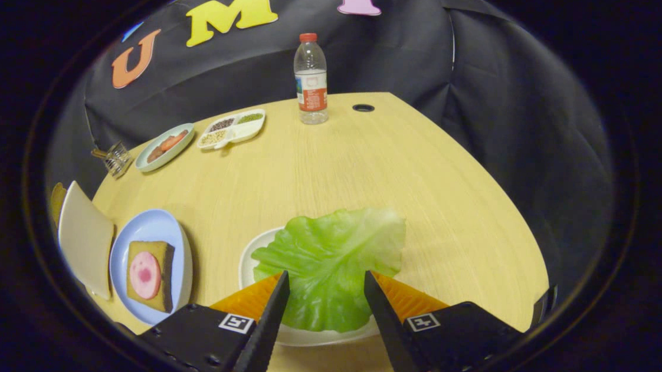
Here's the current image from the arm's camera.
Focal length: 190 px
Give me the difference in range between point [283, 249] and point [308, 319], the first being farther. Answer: 5.0 centimetres
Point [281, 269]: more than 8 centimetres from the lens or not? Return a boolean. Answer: True
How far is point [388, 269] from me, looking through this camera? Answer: 14.9 centimetres
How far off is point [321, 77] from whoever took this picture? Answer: 30.9 centimetres
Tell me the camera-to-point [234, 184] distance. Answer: 26.9 centimetres
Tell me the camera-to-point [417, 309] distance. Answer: 7.5 centimetres
